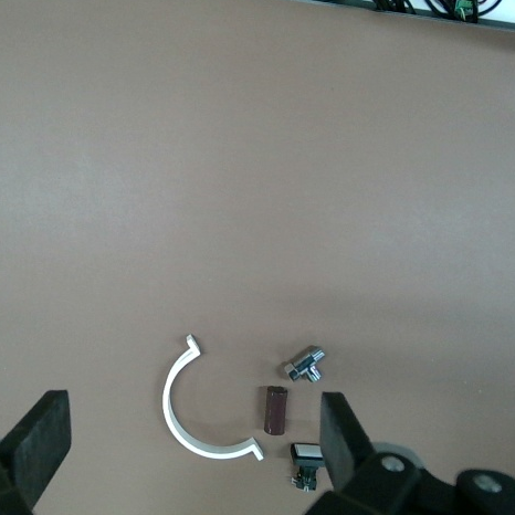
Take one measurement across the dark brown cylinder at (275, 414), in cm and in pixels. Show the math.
True size ≈ 6.7 cm
Opposite edges: (274, 435), (277, 387)
Size in pixels = √((277 − 274)² + (435 − 387)²) = 48 px
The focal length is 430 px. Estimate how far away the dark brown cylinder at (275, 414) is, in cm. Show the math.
Depth = focal length × true size ÷ size in pixels = 430 × 6.7 ÷ 48 = 60.0 cm
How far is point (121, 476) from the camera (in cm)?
61.5
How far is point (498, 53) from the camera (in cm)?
61.0
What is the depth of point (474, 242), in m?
0.617
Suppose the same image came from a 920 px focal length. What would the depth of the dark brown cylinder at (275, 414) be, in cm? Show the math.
Depth = focal length × true size ÷ size in pixels = 920 × 6.7 ÷ 48 = 128.4 cm
